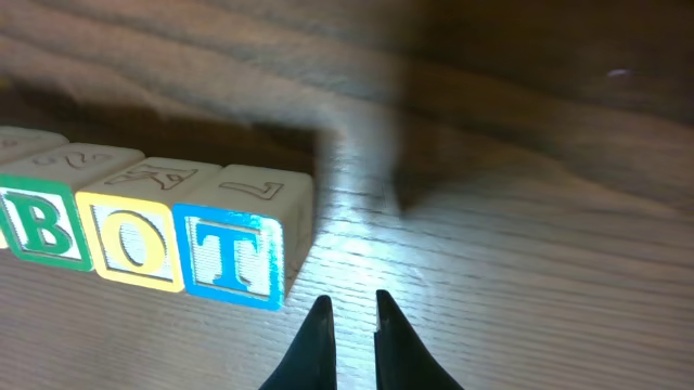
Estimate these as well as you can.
1. How far is the spot at pixel x=539, y=244 from where the picture was taken?
10.7 cm
2. What's the camera's distance to the spot at pixel x=363, y=158?
10.7 cm
3. What depth would a depth sensor at the camera report for the spot at pixel x=192, y=65?
10.5 cm
4. Give me the direct distance from the spot at pixel x=271, y=113 to the spot at pixel x=539, y=244.
9.1 cm
5. what depth is the spot at pixel x=271, y=113 at
10.7 cm
6. Quick sanity check: the spot at pixel x=476, y=271 more than 7 cm out from the camera? (Y/N)
Y
7. Depth to the spot at pixel x=399, y=59, please.
9.4 cm
8. So how far is the spot at pixel x=399, y=59 from the spot at pixel x=188, y=270?
8.0 cm
